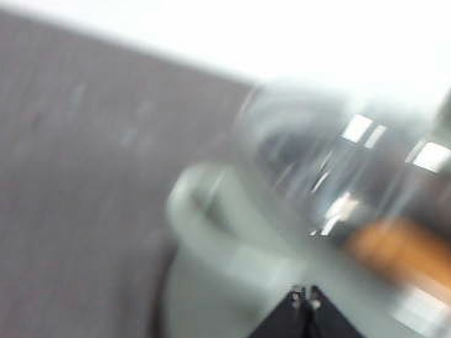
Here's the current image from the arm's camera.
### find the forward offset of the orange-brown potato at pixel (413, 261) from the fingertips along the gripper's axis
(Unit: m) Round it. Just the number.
0.19

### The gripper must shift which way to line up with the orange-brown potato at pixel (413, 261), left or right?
right

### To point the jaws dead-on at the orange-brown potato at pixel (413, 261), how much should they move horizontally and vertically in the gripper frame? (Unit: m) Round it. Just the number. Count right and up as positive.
(0.07, -0.09)

